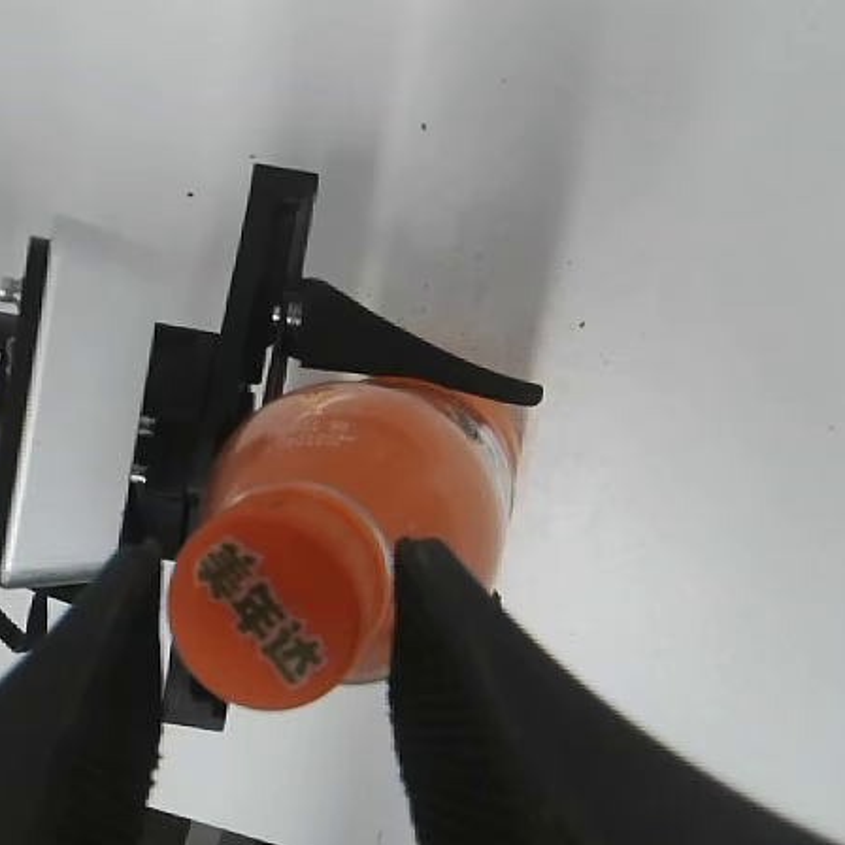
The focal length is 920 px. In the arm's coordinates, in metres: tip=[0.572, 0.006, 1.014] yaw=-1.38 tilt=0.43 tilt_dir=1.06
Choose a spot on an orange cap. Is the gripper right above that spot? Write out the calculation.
Orange cap: pixel (278, 595)
Where the gripper would land: (286, 604)
Offset right in the picture ≈ -0.002 m
Offset up in the picture ≈ 0.001 m
Picture right, in the arm's axes = (cos(yaw), sin(yaw)) = (cos(-1.38), sin(-1.38)) = (0.190, -0.982)
Picture up, in the arm's axes = (-sin(yaw), cos(yaw)) = (0.982, 0.190)
Move = offset right × picture right + offset up × picture up = -0.002 × (0.190, -0.982) + 0.001 × (0.982, 0.190) = (0.001, 0.002) m
Goal = tip + move = (0.572, 0.006) + (0.001, 0.002) = (0.573, 0.008) m
Length of the move = √(0.001² + 0.002²) = 0.002 m
Lined up (within 0.02 m)? 0.002 < 0.02, so yes
